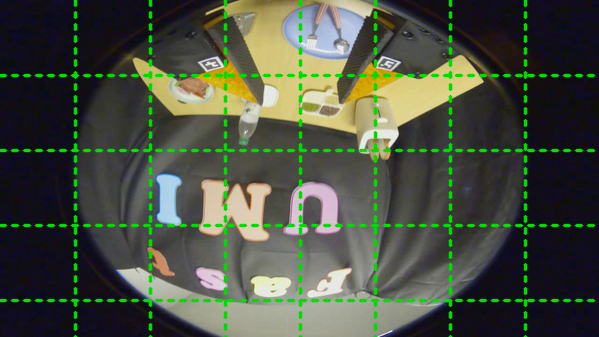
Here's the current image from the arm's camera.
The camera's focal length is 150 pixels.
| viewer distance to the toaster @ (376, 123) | 0.428 m |
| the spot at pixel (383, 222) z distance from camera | 0.832 m |
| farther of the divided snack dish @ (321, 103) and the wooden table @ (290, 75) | The divided snack dish |
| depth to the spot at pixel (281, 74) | 0.387 m |
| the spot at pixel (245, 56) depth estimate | 0.076 m |
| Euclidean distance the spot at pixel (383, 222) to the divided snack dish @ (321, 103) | 0.928 m |
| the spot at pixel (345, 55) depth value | 0.270 m |
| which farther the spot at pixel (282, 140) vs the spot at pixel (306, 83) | The spot at pixel (282, 140) |
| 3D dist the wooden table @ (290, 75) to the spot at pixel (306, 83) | 0.061 m |
